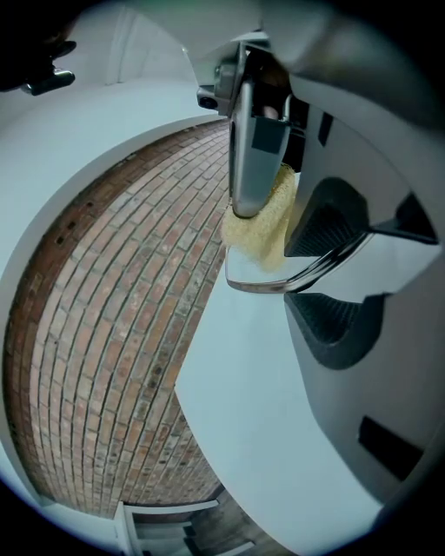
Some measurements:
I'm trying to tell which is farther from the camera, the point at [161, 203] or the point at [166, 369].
The point at [161, 203]
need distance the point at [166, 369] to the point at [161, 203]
69.5 cm
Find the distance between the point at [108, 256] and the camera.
39.4 cm
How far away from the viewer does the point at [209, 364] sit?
24.6 cm
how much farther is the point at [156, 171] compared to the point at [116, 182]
10.7 cm
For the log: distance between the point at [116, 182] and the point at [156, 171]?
21.9 cm
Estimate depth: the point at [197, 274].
54.6 cm
